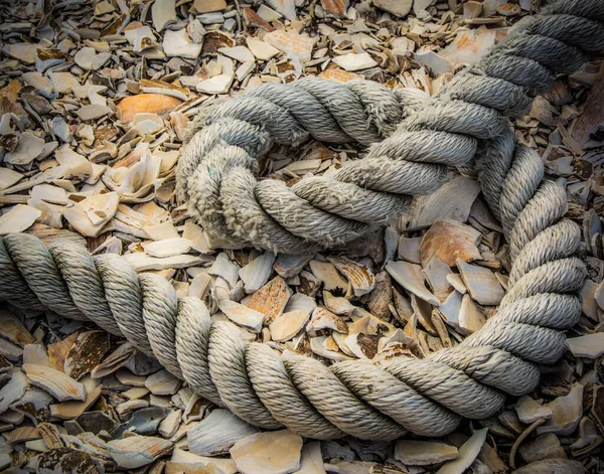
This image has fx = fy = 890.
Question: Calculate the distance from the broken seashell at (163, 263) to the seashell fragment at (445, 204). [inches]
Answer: It comes to 6 inches.

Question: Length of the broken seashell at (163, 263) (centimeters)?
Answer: Roughly 4 centimeters.

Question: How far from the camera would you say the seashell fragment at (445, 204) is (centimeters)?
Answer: Depth: 46 centimeters.

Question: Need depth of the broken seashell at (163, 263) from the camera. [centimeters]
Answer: The depth is 44 centimeters.

